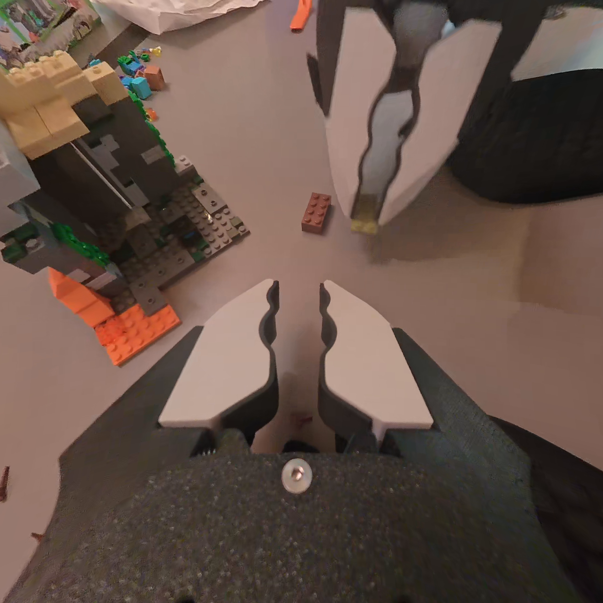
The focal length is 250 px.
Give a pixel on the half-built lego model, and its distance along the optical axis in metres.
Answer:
[107,202], 0.196 metres

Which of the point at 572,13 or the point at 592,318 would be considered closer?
the point at 592,318

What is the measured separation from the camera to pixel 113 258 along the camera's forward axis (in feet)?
0.65

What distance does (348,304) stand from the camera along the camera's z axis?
0.11m

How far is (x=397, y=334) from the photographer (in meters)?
0.09

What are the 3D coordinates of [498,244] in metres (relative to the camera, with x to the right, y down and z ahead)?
(0.144, -0.041, 0.185)

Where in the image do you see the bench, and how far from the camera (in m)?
(424, 326), 0.165 m

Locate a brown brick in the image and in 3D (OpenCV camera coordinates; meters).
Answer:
[316,212], at (0.012, -0.070, 0.199)

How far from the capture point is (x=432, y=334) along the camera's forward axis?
16.2cm

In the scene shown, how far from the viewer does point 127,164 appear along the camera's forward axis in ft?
0.62

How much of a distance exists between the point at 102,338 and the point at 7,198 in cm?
9.0

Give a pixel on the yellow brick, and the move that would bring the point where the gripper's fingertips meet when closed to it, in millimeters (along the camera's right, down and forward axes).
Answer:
(365, 225), offset (42, -40, 19)

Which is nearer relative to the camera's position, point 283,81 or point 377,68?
point 377,68

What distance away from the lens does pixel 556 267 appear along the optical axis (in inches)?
6.87

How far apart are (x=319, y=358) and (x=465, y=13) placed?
0.583 ft

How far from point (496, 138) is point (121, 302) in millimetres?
316

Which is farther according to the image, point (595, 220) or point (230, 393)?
point (595, 220)

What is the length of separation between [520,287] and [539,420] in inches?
3.26

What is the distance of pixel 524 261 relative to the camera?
0.18 m

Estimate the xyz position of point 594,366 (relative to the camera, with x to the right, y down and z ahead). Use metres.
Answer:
(0.172, 0.038, 0.148)

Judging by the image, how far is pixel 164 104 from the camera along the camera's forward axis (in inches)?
11.26
